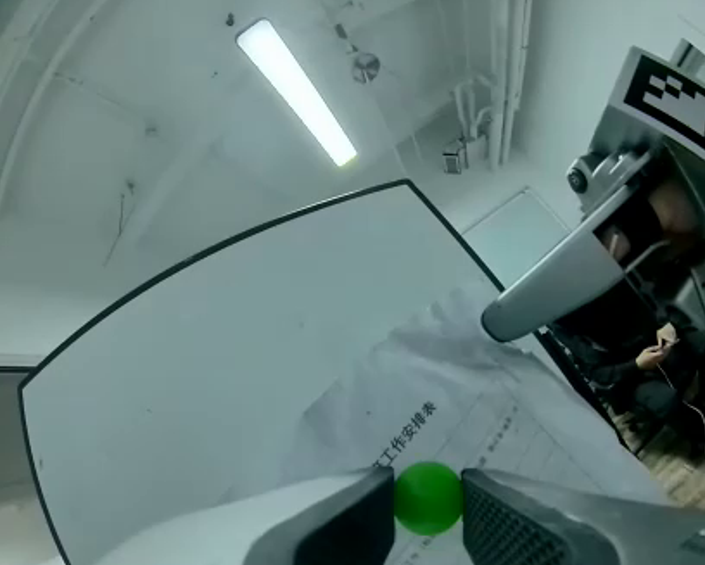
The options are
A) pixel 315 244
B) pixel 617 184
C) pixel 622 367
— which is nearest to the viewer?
pixel 617 184

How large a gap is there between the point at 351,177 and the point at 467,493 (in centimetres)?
322.0

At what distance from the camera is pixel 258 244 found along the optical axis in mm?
582

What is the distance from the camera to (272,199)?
2.797m

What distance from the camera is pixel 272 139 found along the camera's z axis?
7.602ft

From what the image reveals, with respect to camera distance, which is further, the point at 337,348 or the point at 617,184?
the point at 337,348

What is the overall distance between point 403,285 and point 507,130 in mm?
2861

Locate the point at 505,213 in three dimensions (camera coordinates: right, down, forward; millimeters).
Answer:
(1630, -841, 2587)

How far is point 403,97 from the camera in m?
2.413

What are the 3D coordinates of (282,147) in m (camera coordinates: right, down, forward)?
(-0.671, -1.234, 2.425)

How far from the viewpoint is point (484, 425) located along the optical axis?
0.103 meters

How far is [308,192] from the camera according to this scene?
2.945 m

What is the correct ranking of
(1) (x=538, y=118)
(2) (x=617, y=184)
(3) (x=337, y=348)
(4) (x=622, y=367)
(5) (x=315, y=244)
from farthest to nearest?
1. (1) (x=538, y=118)
2. (4) (x=622, y=367)
3. (5) (x=315, y=244)
4. (3) (x=337, y=348)
5. (2) (x=617, y=184)

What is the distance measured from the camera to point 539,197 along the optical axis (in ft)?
8.224

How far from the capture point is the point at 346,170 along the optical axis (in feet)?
9.586

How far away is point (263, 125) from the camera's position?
7.161 ft

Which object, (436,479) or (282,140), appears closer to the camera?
(436,479)

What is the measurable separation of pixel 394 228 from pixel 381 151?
2.632 meters

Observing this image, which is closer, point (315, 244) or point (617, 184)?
point (617, 184)

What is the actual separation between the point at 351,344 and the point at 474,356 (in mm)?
356

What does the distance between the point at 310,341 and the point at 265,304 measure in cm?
11.4

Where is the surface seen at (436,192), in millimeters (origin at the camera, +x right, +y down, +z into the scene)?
(928, -1083, 2960)

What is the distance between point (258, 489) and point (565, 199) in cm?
351.8
